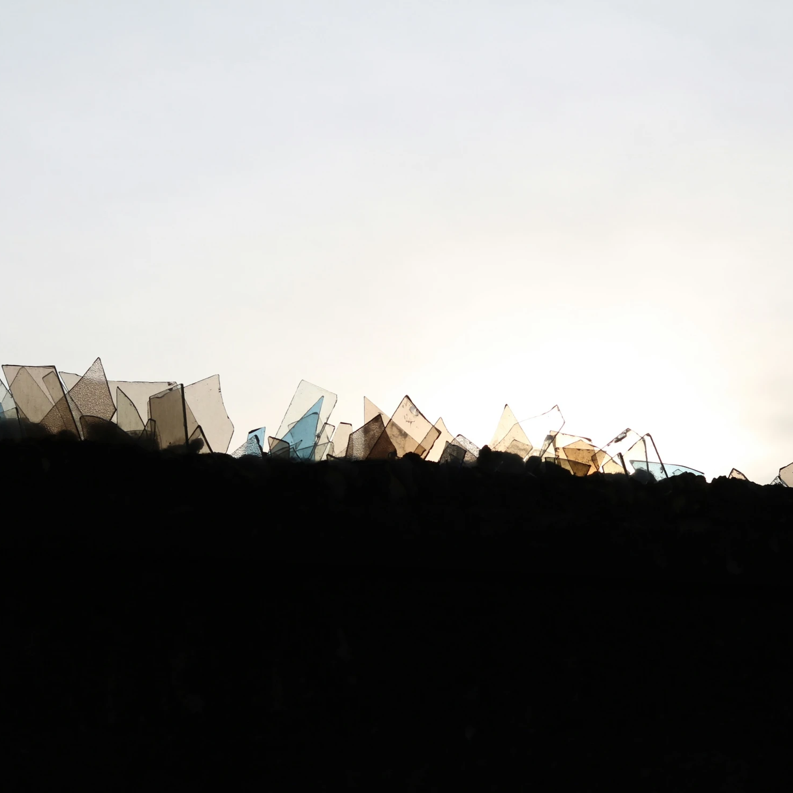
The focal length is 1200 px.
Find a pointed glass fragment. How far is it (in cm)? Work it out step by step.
Pixel: (210, 412)
Edges: (199, 381), (224, 451)
Apparent size = √((224 − 199)² + (451 − 381)²) = 74 px
True size ≈ 10.8 cm
Distance = focal length × true size / apparent size = 1200 × 10.8 / 74 = 175.1 cm
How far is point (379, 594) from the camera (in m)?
1.569
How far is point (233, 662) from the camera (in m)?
1.545
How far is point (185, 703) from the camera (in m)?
1.538
